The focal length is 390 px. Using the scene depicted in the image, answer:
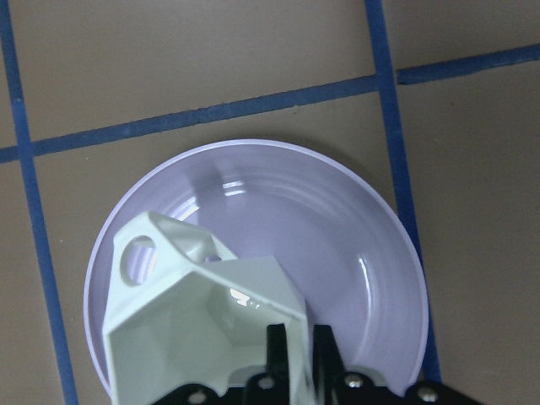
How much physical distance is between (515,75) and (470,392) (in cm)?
19.0

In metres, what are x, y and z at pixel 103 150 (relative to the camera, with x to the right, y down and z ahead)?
(-0.111, -0.033, 0.254)

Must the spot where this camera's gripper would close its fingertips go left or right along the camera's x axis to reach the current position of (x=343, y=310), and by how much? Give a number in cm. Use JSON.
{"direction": "right", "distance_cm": 3.0}

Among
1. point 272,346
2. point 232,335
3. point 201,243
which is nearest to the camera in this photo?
point 272,346

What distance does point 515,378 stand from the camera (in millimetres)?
233

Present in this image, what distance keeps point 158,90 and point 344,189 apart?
13.3 centimetres

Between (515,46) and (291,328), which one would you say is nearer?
(291,328)

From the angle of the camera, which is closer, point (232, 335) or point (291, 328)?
point (291, 328)

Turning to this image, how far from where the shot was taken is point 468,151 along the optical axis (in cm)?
22.9

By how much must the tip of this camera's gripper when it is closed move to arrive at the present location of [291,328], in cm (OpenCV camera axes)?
(-0.5, -1.0, -1.1)

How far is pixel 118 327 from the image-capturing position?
0.151 metres

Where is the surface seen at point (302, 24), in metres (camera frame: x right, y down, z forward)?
(0.017, -0.107, 0.235)

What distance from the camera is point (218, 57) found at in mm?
242

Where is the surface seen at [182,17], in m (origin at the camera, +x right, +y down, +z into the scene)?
(-0.057, -0.115, 0.243)

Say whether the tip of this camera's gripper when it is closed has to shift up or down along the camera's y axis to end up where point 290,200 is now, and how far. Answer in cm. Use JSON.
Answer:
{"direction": "up", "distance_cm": 5.9}

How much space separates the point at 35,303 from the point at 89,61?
0.545ft

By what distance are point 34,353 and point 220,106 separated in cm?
21.2

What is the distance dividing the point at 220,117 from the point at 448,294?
0.176 meters

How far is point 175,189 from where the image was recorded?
23.1 cm

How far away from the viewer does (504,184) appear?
0.746 feet

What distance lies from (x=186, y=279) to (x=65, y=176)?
154 millimetres

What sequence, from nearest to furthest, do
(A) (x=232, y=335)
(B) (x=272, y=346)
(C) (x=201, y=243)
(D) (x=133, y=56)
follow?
1. (B) (x=272, y=346)
2. (C) (x=201, y=243)
3. (A) (x=232, y=335)
4. (D) (x=133, y=56)

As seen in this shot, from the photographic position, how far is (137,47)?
24.7 cm

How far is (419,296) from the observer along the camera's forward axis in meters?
0.212

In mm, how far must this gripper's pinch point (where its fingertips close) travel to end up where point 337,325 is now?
80

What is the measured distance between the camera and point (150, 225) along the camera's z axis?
163mm

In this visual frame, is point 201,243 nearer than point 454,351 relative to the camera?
Yes
